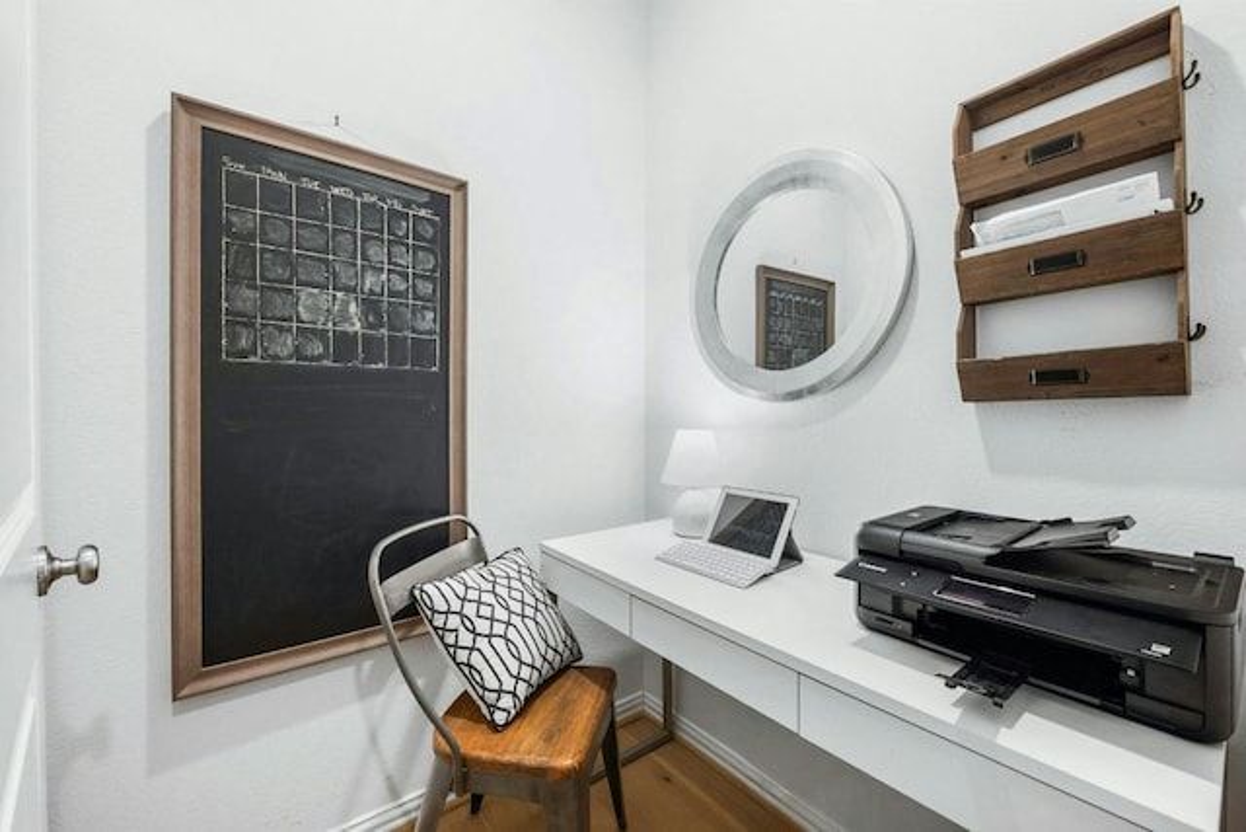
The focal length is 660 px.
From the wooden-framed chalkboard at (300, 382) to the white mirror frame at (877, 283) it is 1.19 meters.
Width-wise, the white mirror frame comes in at 0.56 meters.
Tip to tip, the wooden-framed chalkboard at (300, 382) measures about 1.07 meters.
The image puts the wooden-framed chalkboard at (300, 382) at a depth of 1.32 meters.
